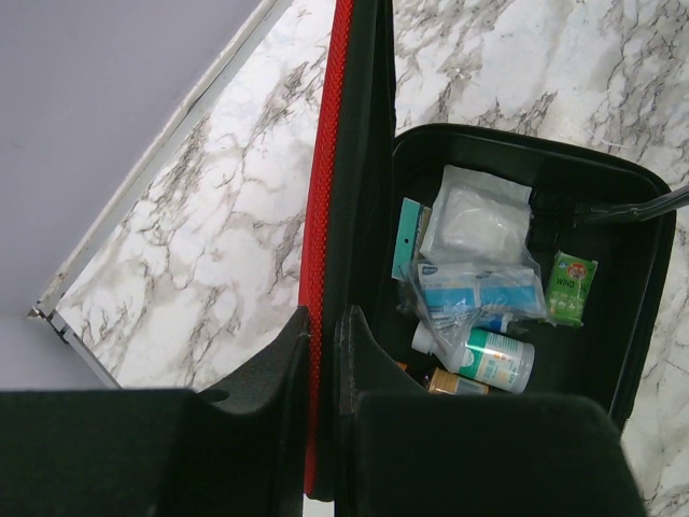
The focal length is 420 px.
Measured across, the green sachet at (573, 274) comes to 31 mm.
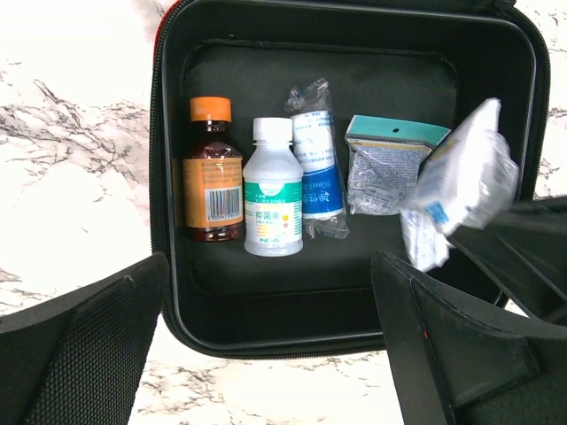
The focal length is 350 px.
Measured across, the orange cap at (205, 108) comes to 15 mm.
